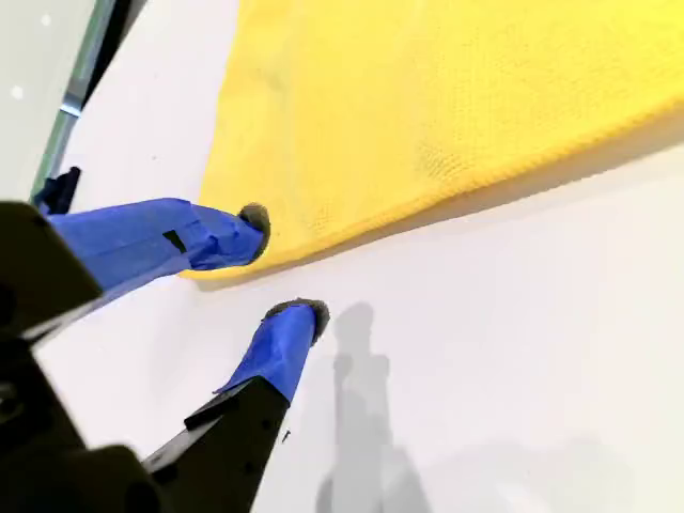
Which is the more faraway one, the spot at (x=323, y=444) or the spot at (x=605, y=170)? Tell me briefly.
the spot at (x=323, y=444)
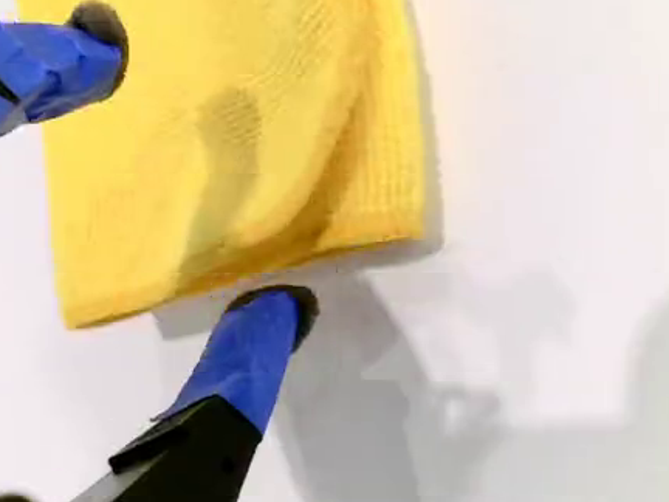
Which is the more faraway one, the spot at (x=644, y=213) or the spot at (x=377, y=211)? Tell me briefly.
the spot at (x=377, y=211)
